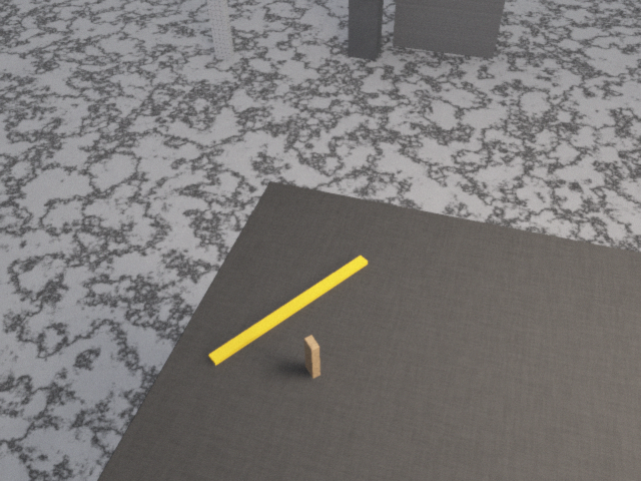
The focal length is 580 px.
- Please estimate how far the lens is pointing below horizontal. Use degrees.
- approx. 46 deg
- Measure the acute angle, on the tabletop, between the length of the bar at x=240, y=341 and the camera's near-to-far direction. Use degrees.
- approx. 51 deg
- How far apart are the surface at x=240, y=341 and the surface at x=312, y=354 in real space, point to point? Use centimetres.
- approx. 10.2 cm
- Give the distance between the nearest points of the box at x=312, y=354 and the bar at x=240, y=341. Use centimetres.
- approx. 6.6 cm
